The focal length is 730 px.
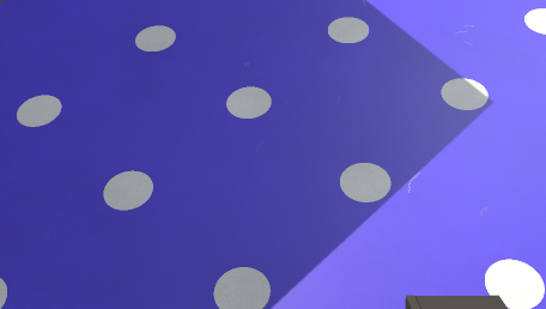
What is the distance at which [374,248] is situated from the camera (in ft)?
0.736

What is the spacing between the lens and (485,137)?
0.251 m

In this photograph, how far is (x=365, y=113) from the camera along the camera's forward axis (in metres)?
0.262

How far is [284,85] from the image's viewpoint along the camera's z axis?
0.274m

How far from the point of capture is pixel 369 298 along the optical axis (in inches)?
8.39

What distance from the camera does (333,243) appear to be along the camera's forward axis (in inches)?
8.90

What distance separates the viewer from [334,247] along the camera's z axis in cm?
22.5

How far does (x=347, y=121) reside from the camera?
260 mm
